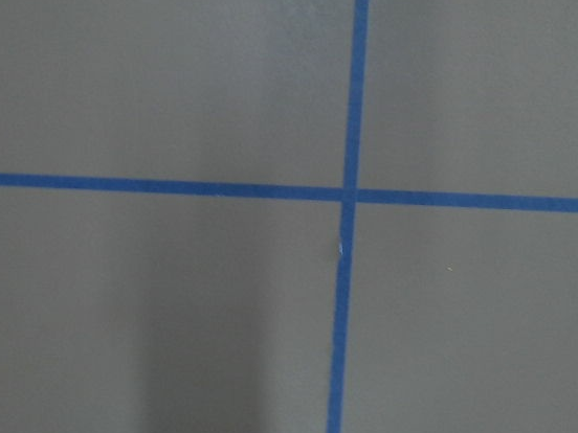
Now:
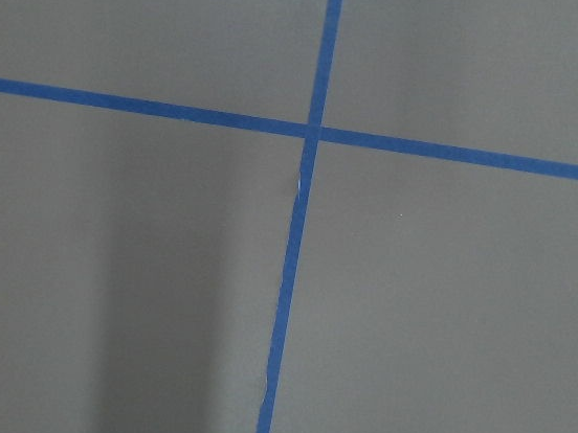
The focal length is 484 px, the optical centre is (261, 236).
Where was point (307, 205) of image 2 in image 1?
[351, 268]
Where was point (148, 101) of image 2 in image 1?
[182, 180]
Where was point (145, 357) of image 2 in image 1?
out of view
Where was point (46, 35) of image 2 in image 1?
[79, 126]
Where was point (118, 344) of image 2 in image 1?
[170, 428]
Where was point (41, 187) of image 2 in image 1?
[82, 274]
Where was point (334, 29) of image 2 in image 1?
[360, 93]
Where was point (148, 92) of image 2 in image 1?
[181, 171]
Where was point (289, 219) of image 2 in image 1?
[334, 284]
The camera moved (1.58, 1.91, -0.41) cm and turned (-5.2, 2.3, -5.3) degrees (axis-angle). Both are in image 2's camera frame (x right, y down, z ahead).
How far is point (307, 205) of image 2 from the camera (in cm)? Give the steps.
Match in image 1: (351, 268)
Lens distortion: small
Corrected for the turn = (351, 268) rotated by (5.2, -2.3, 5.3) degrees = (330, 231)
Disparity in y = 231 - 205 = 26 px
Pixels from centre = 231 - 236 = -5 px
Depth = (focal length * move down - pixels from centre * move ahead) / disparity = (484 * 1.91 - (-5) * (-0.41)) / 26 = (924.44 - 2.05) / 26 = 922.39 / 26 = 35.5 cm
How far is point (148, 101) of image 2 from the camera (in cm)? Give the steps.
Match in image 1: (182, 180)
Lens distortion: small
Corrected for the turn = (182, 180) rotated by (5.2, -2.3, 5.3) degrees = (168, 126)
Disparity in y = 126 - 101 = 25 px
Pixels from centre = 126 - 236 = -110 px
Depth = (focal length * move down - pixels from centre * move ahead) / disparity = (484 * 1.91 - (-110) * (-0.41)) / 25 = (924.44 - 45.1) / 25 = 879.34 / 25 = 35.2 cm
